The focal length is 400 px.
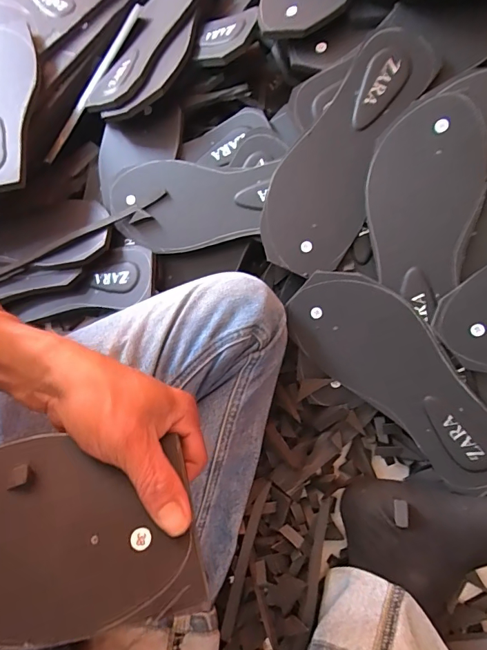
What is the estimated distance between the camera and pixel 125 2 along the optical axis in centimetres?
54.4

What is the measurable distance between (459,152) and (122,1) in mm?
492

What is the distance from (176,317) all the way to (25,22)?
1.632 feet

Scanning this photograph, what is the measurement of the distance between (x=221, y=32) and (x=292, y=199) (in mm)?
233

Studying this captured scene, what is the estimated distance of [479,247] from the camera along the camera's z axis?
0.376 m

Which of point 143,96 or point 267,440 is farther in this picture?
point 143,96

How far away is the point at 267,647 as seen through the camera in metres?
0.380

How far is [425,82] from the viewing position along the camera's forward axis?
38.4 cm

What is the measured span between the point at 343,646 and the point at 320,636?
0.073 ft

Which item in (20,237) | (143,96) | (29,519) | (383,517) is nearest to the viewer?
(29,519)

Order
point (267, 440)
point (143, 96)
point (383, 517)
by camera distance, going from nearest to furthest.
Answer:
point (383, 517)
point (267, 440)
point (143, 96)

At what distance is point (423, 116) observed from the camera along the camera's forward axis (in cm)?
36.6

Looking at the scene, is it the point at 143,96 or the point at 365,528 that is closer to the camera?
the point at 365,528

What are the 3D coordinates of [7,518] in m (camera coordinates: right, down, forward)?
(-0.128, 0.105, 0.218)

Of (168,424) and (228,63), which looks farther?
(228,63)

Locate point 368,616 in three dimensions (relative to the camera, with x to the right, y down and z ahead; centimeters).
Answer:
(10.1, 23.6, 32.5)

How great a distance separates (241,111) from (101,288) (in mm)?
265

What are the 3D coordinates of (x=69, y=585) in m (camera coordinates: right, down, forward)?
(-0.089, 0.133, 0.205)

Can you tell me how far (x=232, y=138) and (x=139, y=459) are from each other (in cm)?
39.0

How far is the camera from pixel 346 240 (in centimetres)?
39.9

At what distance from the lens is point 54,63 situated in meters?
0.518

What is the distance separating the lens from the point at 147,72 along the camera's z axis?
46.7 cm

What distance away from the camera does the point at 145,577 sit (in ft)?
0.689
